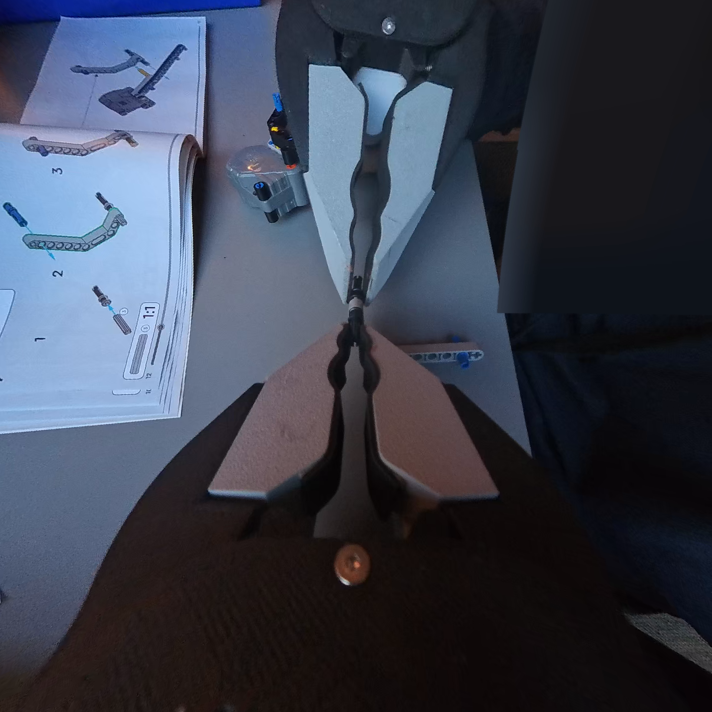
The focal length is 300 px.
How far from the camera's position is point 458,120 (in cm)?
13.5

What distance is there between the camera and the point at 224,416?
83 mm

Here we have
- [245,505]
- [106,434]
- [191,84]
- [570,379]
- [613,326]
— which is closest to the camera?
[245,505]

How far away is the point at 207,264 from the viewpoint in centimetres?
18.9

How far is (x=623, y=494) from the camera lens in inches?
7.52

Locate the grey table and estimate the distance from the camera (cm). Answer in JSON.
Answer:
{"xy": [250, 300], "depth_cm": 18.3}

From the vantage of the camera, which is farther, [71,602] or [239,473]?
[71,602]

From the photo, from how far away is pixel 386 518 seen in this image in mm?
144

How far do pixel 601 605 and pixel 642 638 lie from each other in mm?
431

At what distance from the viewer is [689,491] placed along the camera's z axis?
160 millimetres

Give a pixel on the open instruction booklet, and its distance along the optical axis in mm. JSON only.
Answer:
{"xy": [88, 269], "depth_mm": 175}

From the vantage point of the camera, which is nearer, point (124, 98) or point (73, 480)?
point (73, 480)

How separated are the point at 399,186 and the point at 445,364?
99 millimetres

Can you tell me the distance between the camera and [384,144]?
0.136 meters

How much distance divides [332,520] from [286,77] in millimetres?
198

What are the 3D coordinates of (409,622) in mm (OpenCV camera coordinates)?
(8, 39, 44)

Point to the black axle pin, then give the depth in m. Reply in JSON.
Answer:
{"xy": [355, 308], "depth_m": 0.149}

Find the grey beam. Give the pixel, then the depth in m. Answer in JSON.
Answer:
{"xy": [443, 355], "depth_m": 0.171}

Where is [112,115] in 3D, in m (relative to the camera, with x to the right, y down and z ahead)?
(-0.188, -0.186, 0.231)

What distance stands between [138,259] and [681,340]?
318 mm

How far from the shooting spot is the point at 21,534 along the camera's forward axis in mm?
129
